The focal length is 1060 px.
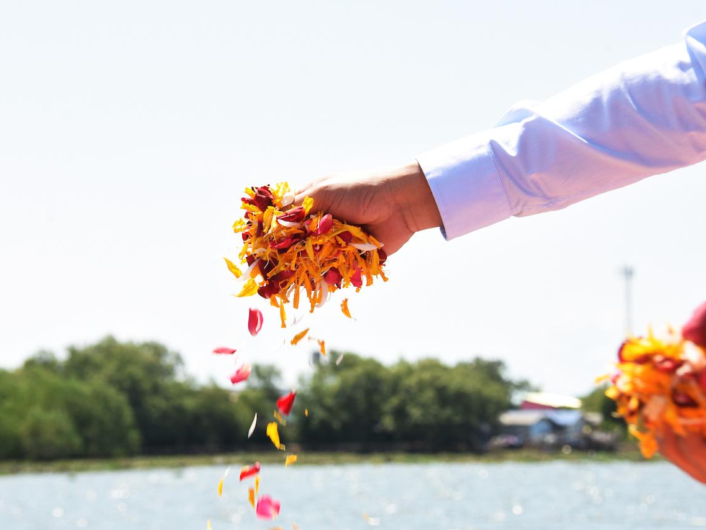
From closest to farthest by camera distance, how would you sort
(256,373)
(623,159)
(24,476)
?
(623,159) → (24,476) → (256,373)

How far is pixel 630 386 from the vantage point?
5.03 ft

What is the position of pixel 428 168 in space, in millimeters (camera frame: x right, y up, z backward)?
(149, 190, -2097)

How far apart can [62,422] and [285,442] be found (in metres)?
14.6

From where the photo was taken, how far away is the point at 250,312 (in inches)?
98.8

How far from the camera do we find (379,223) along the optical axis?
2195 mm

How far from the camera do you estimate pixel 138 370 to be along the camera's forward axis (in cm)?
7962

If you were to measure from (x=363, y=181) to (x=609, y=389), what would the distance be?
724 millimetres

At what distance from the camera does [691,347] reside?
1.45 m

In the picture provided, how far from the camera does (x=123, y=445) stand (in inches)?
2781

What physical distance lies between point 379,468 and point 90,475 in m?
19.9

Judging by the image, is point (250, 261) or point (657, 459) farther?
point (657, 459)

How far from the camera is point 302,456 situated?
73202 mm

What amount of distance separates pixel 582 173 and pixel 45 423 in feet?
212

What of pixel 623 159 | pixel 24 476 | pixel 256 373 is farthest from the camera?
pixel 256 373

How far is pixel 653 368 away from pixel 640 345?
1.8 inches

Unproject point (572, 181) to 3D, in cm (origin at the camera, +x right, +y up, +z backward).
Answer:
(42, 16, -205)

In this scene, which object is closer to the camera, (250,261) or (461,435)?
(250,261)

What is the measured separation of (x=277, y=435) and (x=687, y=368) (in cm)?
120

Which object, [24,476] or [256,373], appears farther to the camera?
[256,373]

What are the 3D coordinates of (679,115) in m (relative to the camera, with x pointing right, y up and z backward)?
(0.59, 0.27, -1.93)

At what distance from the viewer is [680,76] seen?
1.91m

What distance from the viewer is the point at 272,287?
2306mm
